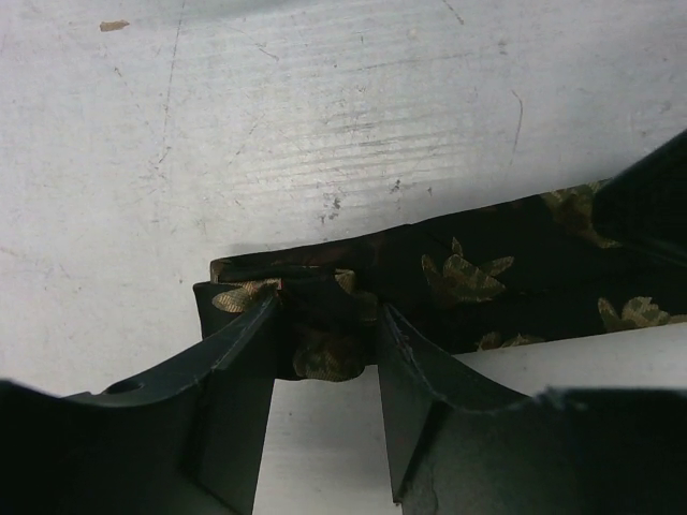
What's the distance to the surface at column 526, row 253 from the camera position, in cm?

13.8 centimetres

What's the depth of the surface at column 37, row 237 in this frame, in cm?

18.3 centimetres

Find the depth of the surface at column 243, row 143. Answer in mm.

162 millimetres

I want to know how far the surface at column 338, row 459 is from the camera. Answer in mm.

174 millimetres

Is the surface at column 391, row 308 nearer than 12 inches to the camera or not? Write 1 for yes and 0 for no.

1

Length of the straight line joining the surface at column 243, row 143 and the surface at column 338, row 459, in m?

0.133 metres

